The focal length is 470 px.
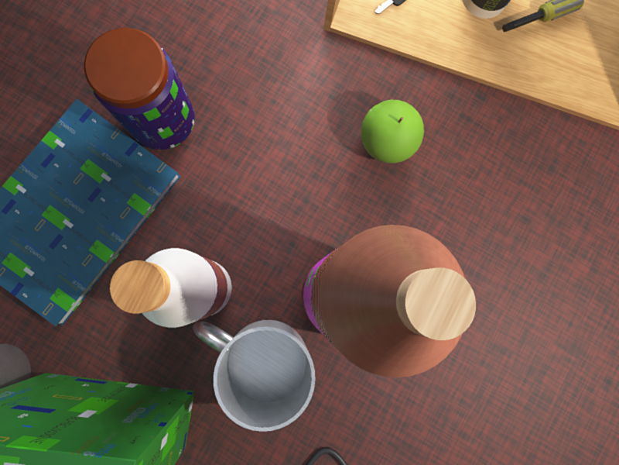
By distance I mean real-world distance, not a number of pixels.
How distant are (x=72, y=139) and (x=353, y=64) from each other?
12.42 inches

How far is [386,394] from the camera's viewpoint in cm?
49.5

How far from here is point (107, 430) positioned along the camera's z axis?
13.08 inches

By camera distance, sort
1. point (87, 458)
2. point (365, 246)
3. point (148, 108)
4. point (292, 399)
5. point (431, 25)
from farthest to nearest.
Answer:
point (431, 25), point (292, 399), point (148, 108), point (87, 458), point (365, 246)

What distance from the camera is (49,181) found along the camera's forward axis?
0.484m

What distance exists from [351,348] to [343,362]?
249 millimetres

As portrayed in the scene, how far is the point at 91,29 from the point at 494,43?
17.92 inches

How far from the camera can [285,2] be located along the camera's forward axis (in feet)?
1.774

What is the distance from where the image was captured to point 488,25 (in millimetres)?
544

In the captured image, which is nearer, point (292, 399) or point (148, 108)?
point (148, 108)

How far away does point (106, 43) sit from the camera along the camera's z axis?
0.390 m

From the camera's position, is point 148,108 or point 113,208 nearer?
point 148,108

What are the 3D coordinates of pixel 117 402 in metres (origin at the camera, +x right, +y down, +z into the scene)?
(-0.165, 0.146, 0.405)

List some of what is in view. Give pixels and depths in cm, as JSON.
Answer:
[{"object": "bottle", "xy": [390, 301], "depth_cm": 21.9}, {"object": "jar", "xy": [139, 87], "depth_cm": 38.7}, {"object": "book", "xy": [74, 210], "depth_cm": 48.2}, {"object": "mug", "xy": [261, 373], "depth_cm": 48.5}]

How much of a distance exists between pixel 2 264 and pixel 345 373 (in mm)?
365

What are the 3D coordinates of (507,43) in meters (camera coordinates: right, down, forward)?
(0.229, -0.219, 0.543)

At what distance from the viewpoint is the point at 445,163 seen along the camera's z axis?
529mm

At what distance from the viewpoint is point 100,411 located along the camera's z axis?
14.73 inches
